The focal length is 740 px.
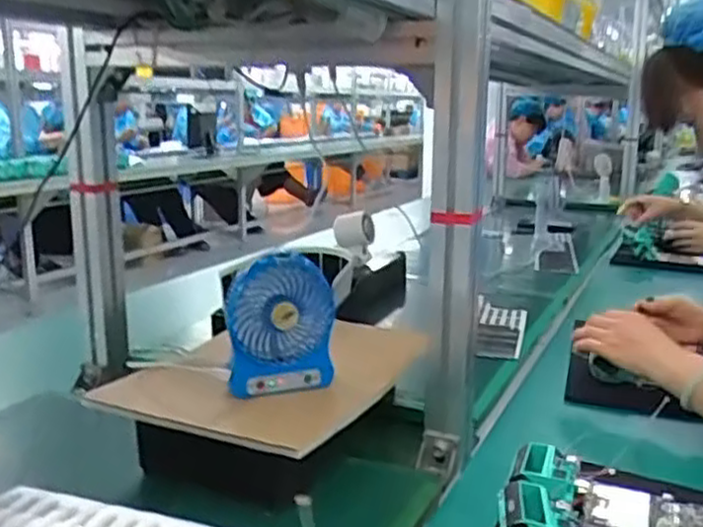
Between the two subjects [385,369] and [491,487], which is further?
[385,369]

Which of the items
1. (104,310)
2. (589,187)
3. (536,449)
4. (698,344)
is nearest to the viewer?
(536,449)

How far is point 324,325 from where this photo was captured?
0.709 m

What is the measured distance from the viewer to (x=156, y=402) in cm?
66.1

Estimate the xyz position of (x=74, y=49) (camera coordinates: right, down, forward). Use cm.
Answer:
(-29.1, -22.5, 78.4)

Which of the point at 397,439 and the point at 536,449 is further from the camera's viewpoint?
the point at 397,439

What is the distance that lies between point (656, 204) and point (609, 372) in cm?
80.4

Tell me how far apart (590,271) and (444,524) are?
92.1 centimetres

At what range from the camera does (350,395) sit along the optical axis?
28.63 inches

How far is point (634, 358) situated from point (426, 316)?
42.2 centimetres

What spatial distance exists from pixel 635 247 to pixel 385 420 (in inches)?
37.29

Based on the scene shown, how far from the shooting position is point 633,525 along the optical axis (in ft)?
1.996

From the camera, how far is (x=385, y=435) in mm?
811

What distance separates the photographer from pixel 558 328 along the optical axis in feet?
3.640

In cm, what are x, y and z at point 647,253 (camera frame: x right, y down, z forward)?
(61.5, -2.1, 151.8)

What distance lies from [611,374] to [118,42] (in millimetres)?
682

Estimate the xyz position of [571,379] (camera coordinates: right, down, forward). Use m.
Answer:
(0.275, 0.145, 0.916)

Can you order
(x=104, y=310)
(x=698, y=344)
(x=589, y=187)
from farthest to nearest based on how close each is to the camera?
(x=589, y=187)
(x=698, y=344)
(x=104, y=310)

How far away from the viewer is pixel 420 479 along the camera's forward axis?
2.205 feet

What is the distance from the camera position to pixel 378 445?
80.6cm

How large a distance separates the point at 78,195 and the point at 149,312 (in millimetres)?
704

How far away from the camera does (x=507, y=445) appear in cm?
74.4

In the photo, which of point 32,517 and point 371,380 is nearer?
point 32,517
